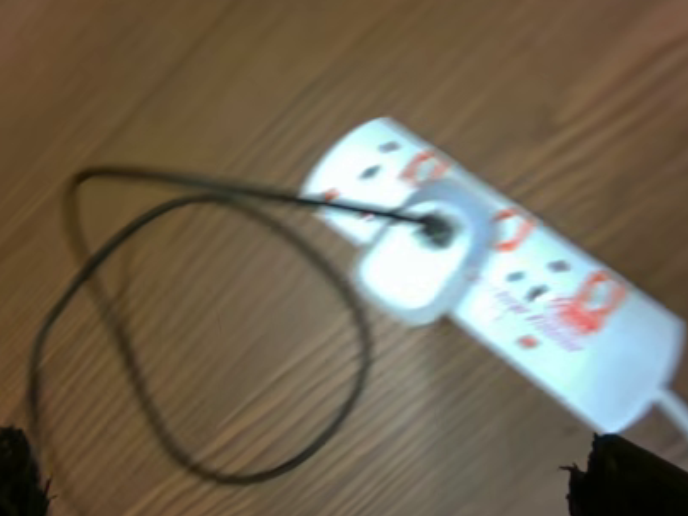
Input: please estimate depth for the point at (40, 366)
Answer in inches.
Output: 15.5 in
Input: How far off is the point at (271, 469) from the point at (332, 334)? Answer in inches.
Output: 3.7 in
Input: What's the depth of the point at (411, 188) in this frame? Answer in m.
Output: 0.302 m
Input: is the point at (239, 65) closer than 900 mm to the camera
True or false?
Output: true
